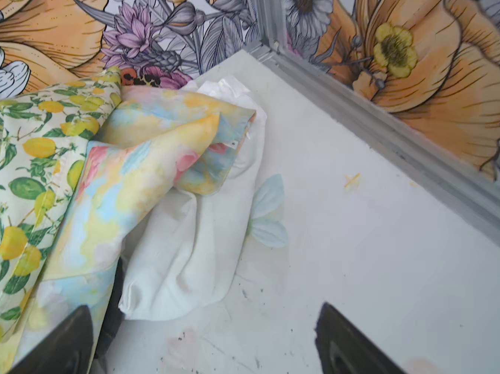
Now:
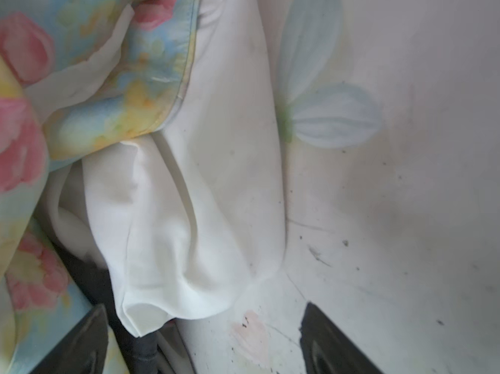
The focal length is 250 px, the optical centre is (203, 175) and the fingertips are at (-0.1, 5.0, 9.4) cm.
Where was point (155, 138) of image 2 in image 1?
[197, 198]
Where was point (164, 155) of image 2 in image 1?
[198, 208]
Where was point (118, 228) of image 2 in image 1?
[166, 230]
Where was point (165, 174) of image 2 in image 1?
[194, 218]
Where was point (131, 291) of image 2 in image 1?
[149, 271]
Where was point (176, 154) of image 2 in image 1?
[203, 211]
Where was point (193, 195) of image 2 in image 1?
[200, 235]
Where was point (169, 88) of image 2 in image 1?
[216, 181]
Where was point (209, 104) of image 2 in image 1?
[229, 198]
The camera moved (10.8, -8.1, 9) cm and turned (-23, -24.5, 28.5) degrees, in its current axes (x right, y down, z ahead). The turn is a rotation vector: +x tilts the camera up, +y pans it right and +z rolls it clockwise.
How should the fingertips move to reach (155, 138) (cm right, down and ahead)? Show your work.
Match in image 1: (197, 198)
Lens distortion: small
With the camera's turn undone = (197, 198) rotated by (23, 24.5, -28.5) degrees = (295, 66)
Parallax in x = 295 - 155 = 140 px
Pixels from centre = 295 - 203 = 92 px
Depth = (focal length · move right - pixels from centre · move ahead) / parallax = (250 · 10.8 - 92 · 9) / 140 = (2700 - 828) / 140 = 1872 / 140 = 13.4 cm
Right of the camera ≈ -2.6 cm
Down from the camera ≈ -1.8 cm
From the fingertips = (right, down, depth) - fingertips = (-2.6, -1.8, 13.4) - (-0.1, 5.0, 9.4) = (-2.5, -6.8, 4.0) cm
Between the fingers? no
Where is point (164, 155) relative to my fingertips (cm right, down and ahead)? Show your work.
Match in image 1: (198, 208)
Lens distortion: small
With the camera's turn undone = (198, 208) rotated by (23, 24.5, -28.5) degrees = (301, 75)
Parallax in x = 301 - 164 = 137 px
Pixels from centre = 301 - 203 = 98 px
Depth = (focal length · move right - pixels from centre · move ahead) / parallax = (250 · 10.8 - 98 · 9) / 137 = (2700 - 882) / 137 = 1818 / 137 = 13.3 cm
Right of the camera = (x - centre x) · depth / focal length = (164 - 203) · 13.3 / 250 = -2.1 cm
Down from the camera = (y - centre y) · depth / focal length = (155 - 175) · 13.3 / 250 = -1.1 cm
From the fingertips = (right, down, depth) - fingertips = (-2.1, -1.1, 13.3) - (-0.1, 5.0, 9.4) = (-2.0, -6.1, 3.9) cm
Between the fingers? no
